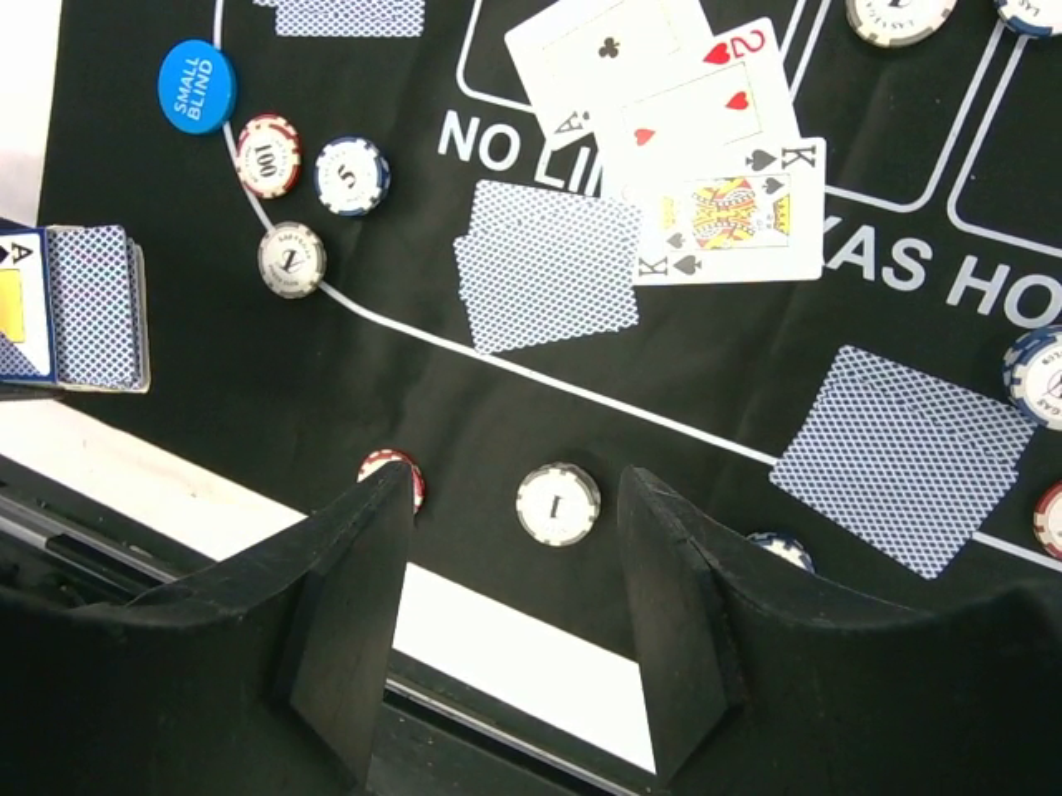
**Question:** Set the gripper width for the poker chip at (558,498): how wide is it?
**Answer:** About 4 cm

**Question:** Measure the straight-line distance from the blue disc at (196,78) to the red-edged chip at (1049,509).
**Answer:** About 48 cm

